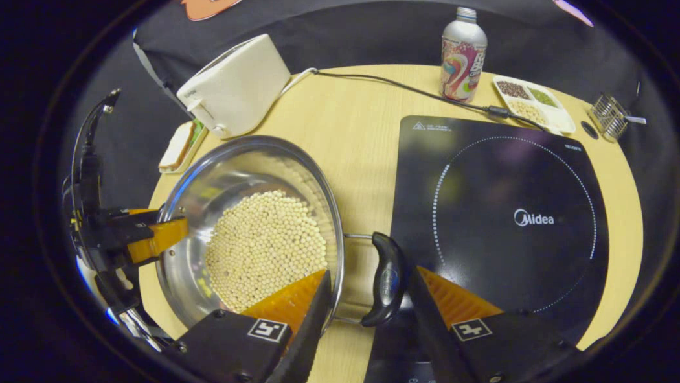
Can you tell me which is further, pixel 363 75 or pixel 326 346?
pixel 363 75

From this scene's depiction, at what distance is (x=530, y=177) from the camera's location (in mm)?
152

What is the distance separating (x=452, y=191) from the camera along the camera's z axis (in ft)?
0.593

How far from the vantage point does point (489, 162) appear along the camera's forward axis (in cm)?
17.9

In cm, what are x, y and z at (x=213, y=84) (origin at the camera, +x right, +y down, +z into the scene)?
(-21.4, -19.3, 24.7)

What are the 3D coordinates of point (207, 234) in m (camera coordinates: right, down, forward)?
(-0.193, 0.068, 0.250)

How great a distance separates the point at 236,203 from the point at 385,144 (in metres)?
0.225

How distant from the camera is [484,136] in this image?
194 millimetres

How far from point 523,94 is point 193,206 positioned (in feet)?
1.994

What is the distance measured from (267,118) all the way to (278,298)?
392 millimetres

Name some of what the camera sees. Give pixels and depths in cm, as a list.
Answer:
- induction cooktop (502, 216): 15.0 cm

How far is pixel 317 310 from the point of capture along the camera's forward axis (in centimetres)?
10.1

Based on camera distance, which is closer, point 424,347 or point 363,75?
point 424,347

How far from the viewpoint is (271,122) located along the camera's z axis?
379mm

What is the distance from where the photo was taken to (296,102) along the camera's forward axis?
39.3cm

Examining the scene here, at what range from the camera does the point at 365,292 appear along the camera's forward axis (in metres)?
0.190

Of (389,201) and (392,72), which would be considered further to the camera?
(392,72)

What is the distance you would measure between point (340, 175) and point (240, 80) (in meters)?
0.272
